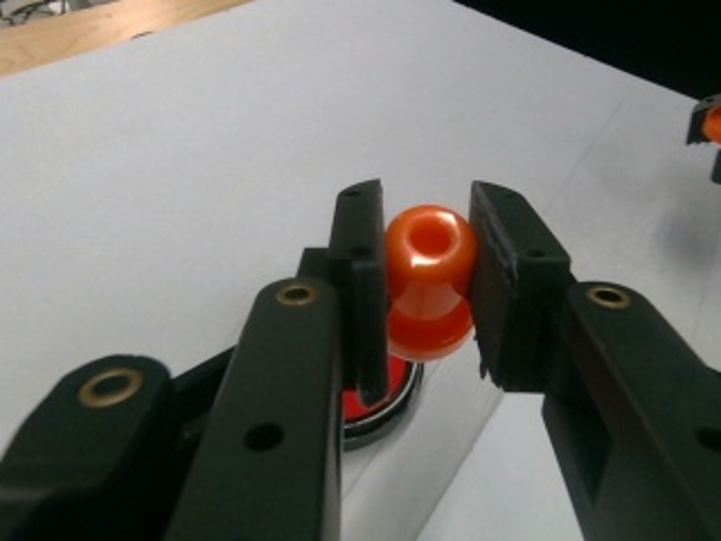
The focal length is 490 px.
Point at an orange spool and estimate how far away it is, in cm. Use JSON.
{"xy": [429, 235], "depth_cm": 10.2}
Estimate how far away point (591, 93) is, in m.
0.391
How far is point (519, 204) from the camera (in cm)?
10.0
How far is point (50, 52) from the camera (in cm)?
33.6
